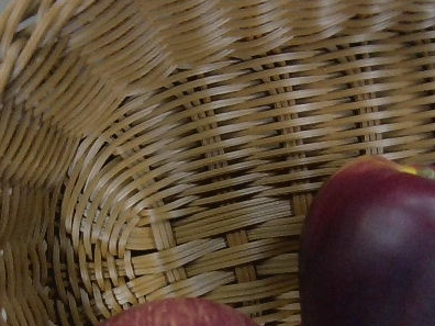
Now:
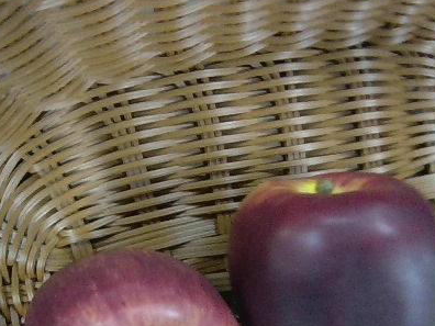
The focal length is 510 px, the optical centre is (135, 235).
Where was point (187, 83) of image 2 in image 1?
[264, 67]
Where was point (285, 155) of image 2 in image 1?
[360, 136]
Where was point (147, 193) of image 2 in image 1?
[224, 174]
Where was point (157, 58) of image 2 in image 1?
[237, 43]
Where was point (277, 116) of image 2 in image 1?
[353, 98]
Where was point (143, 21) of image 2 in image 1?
[227, 7]
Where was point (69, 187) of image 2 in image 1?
[150, 168]
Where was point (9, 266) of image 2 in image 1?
[92, 243]
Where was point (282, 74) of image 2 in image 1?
[358, 56]
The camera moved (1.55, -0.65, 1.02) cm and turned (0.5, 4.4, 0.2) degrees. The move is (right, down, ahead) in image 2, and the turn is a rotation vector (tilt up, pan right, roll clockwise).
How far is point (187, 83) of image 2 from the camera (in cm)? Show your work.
Same point in image 1: (264, 67)
Lens distortion: small
Corrected for the turn = (264, 67) rotated by (-0.5, -4.4, -0.2) degrees = (222, 74)
Parallax in x = 222 − 187 = 35 px
Pixels from centre = 222 − 135 = 87 px
Depth = (focal length × move right − pixels from centre × move ahead) / parallax = (510 × 1.55 − 87 × 1.02) / 35 = (790.5 − 88.74) / 35 = 701.76 / 35 = 20.1 cm
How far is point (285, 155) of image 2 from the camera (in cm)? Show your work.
Same point in image 1: (360, 136)
Lens distortion: small
Corrected for the turn = (360, 136) rotated by (-0.5, -4.4, -0.2) degrees = (314, 143)
Parallax in x = 314 − 285 = 29 px
Pixels from centre = 314 − 135 = 179 px
Depth = (focal length × move right − pixels from centre × move ahead) / parallax = (510 × 1.55 − 179 × 1.02) / 29 = (790.5 − 182.58) / 29 = 607.92 / 29 = 21.0 cm
